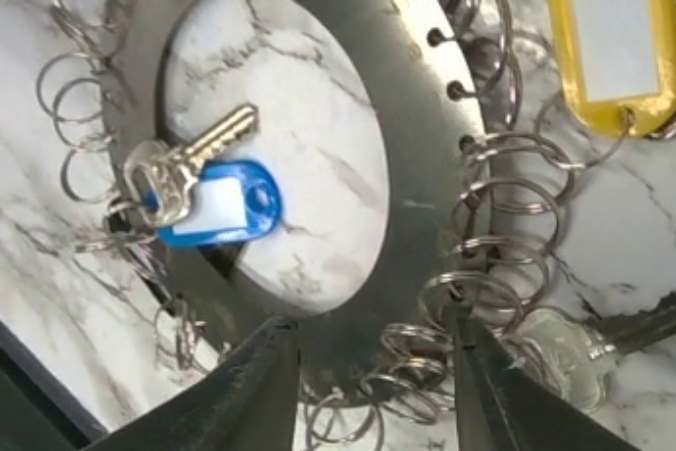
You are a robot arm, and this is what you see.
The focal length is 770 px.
Q: If my eyes are on the blue tag @ <236, 197> and I'm where the camera is, should I glance left or right to spot the silver key @ <571, 353>?
A: right
Q: Suppose someone rolled the silver key @ <571, 353> directly at the blue tag @ <236, 197>. Would it head toward the right or left of the photo?
A: left
Q: If the gripper visits the yellow tag @ <620, 42> and then comes home, is the homeward part of the trip rightward as seen from the wrist camera?
A: no
Q: From the camera's view, which side of the yellow tag @ <620, 42>, right or left, is farther from the gripper?
A: right
